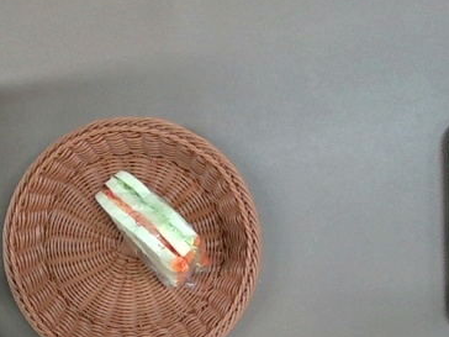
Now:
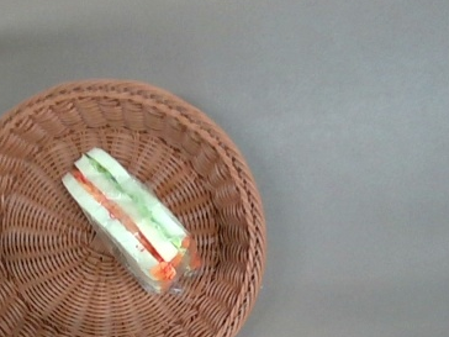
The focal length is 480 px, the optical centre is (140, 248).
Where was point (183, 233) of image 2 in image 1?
[194, 234]
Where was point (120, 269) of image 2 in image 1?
[143, 268]
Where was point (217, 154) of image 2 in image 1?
[219, 173]
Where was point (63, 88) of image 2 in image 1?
[96, 125]
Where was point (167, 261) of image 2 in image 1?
[182, 256]
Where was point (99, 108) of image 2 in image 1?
[124, 139]
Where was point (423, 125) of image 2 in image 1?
[386, 144]
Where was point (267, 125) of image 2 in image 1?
[259, 148]
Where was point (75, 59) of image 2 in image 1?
[103, 100]
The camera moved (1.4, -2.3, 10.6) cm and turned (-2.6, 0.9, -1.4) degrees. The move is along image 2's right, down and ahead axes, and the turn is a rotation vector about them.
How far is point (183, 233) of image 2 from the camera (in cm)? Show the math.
Same point in image 1: (194, 234)
Lens distortion: small
With the camera's turn undone = (194, 234) rotated by (2.6, -0.9, 1.4) degrees = (187, 213)
Disparity in y = 213 − 233 = -20 px
Pixels from centre = 213 − 248 = -35 px
Depth = (focal length × move down − pixels from centre × move ahead) / disparity = (480 × (-2.3) − (-35) × 10.6) / (-20) = (-1104 − (-371)) / (-20) = -733 / (-20) = 36.6 cm
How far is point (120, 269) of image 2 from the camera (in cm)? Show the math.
Same point in image 1: (143, 268)
Lens distortion: small
With the camera's turn undone = (143, 268) rotated by (2.6, -0.9, 1.4) degrees = (135, 246)
Disparity in y = 246 − 269 = -23 px
Pixels from centre = 246 − 248 = -2 px
Depth = (focal length × move down − pixels from centre × move ahead) / disparity = (480 × (-2.3) − (-2) × 10.6) / (-23) = (-1104 − (-21.2)) / (-23) = -1082.8 / (-23) = 47.1 cm
